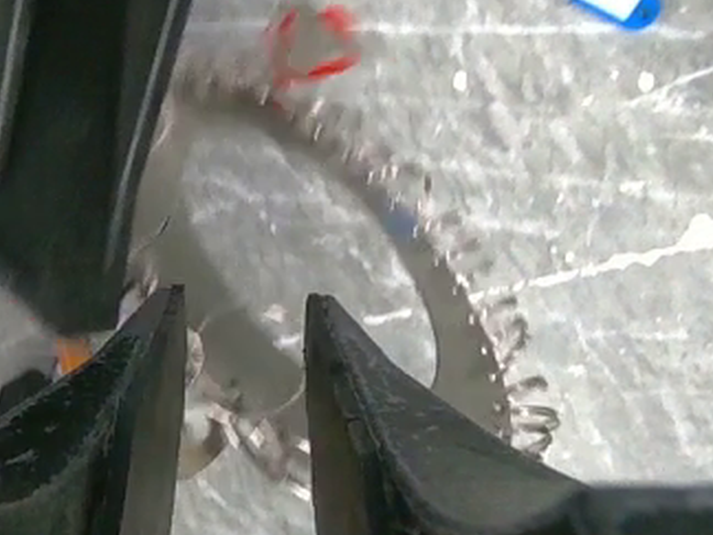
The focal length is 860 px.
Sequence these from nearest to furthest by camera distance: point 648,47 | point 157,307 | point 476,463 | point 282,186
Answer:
1. point 476,463
2. point 157,307
3. point 648,47
4. point 282,186

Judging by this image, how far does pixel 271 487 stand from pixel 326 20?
0.964 ft

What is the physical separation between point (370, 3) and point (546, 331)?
0.208m

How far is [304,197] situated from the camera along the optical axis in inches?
20.66

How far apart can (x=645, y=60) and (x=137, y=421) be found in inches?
16.05

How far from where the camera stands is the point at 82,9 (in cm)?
11.8

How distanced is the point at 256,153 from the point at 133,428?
456mm

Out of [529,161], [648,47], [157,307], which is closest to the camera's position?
[157,307]

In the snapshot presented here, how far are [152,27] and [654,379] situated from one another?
0.394 metres

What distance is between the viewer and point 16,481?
0.071 m

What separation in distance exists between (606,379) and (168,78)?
0.387 meters

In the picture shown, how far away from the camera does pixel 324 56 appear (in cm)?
50.9

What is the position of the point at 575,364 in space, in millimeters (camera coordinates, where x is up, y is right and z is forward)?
(-50, 114, 476)

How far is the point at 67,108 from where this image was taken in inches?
4.90

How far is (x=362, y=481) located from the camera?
0.250 ft

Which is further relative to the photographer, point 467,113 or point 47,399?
point 467,113

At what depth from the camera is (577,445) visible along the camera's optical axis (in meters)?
0.481

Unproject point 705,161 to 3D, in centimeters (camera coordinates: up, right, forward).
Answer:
(5.2, 16.9, 43.9)

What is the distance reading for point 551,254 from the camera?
47.3 cm

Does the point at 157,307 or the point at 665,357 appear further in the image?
the point at 665,357

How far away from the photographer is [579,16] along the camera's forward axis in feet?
1.482

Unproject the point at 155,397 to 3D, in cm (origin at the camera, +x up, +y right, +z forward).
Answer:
(-1.6, -2.5, 10.5)

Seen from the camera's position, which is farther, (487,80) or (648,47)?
(487,80)
